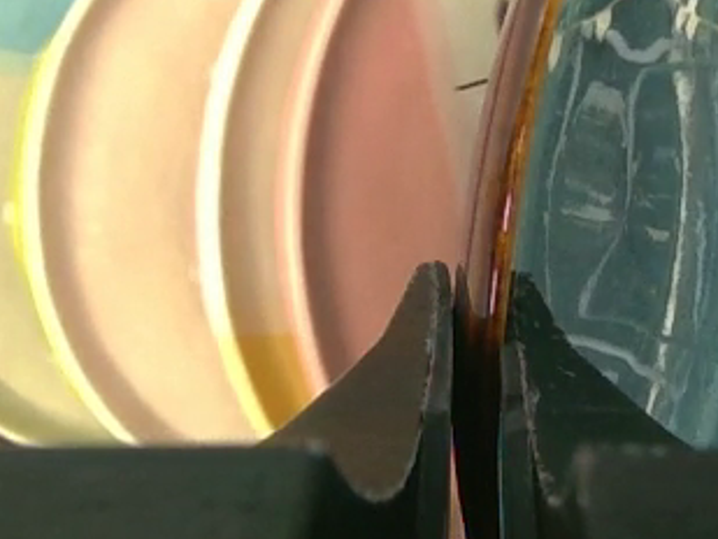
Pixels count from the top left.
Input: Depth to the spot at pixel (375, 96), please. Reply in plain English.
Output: It's about 21.0cm away.
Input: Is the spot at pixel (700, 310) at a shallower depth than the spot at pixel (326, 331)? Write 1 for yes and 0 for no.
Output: 0
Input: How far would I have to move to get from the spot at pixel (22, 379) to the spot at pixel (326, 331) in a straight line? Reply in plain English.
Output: That's roughly 16.4cm.
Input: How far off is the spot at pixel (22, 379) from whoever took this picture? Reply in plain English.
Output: About 32.9cm from the camera.
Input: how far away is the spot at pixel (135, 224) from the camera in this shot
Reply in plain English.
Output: It's roughly 25.5cm from the lens.
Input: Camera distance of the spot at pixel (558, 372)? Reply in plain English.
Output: I'd estimate 9.8cm.
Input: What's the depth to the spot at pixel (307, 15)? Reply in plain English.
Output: 21.4cm, roughly.
